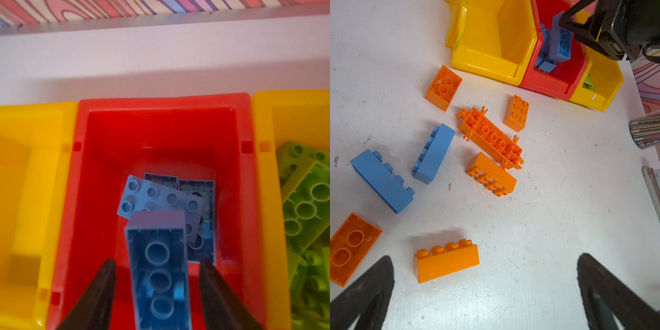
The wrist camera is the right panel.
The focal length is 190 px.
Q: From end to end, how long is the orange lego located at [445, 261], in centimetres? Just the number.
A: 6.6
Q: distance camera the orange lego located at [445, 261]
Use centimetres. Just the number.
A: 18.7
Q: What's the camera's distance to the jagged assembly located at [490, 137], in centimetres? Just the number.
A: 26.4
